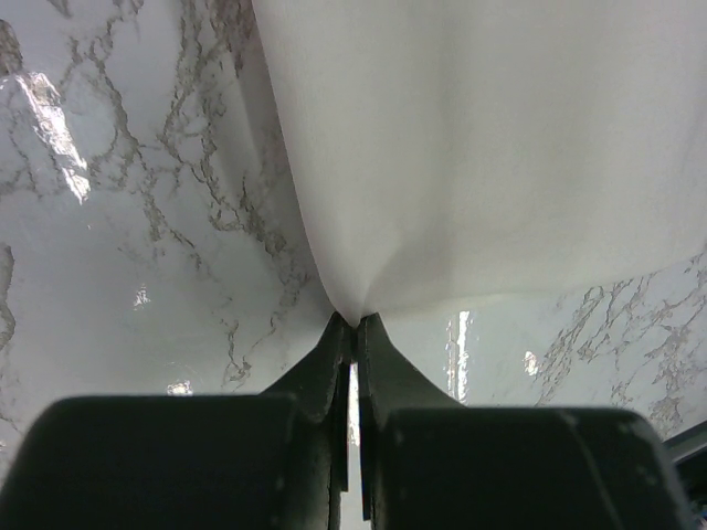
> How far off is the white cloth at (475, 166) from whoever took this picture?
13.6 cm
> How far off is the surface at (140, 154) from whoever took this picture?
10.5 cm
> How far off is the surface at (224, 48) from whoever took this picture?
10.1 cm
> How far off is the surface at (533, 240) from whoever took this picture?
15.7 cm
